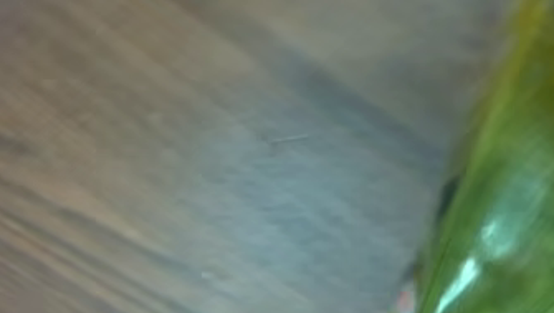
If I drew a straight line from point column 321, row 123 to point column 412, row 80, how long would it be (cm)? 2.9 cm
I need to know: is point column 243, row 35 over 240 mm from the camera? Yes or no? no
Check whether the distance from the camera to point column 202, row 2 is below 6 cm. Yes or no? no
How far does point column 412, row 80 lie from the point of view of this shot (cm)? 13.8 cm
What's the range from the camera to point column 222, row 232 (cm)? 18.4 cm
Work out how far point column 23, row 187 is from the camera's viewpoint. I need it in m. 0.217 m
